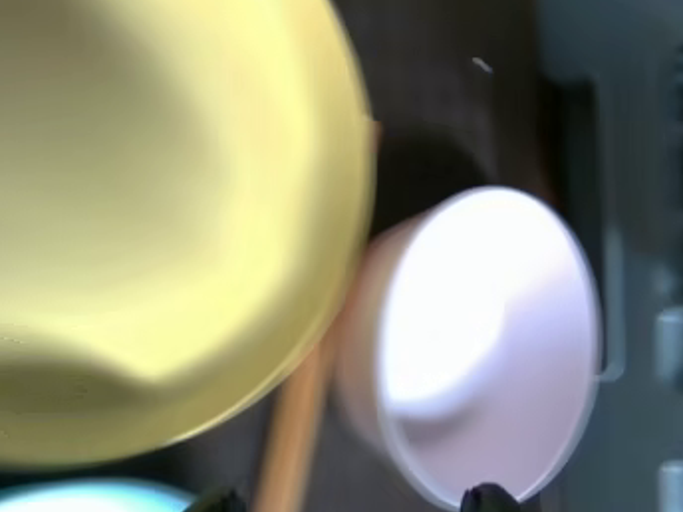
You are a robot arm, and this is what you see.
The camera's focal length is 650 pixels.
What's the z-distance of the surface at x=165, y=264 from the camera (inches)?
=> 8.3
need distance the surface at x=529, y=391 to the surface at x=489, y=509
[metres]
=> 0.206
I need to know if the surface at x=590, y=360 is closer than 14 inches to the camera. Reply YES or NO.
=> YES.
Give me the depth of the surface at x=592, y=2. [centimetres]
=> 30.8
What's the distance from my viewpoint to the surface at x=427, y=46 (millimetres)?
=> 284
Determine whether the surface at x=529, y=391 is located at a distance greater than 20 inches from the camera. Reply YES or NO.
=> NO.
